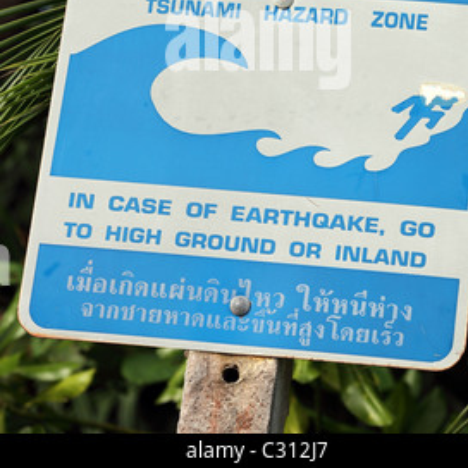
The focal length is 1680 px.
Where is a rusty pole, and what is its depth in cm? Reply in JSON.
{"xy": [234, 394], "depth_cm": 175.2}
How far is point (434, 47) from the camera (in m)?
1.803
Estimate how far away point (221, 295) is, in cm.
173.4
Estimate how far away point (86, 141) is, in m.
1.810
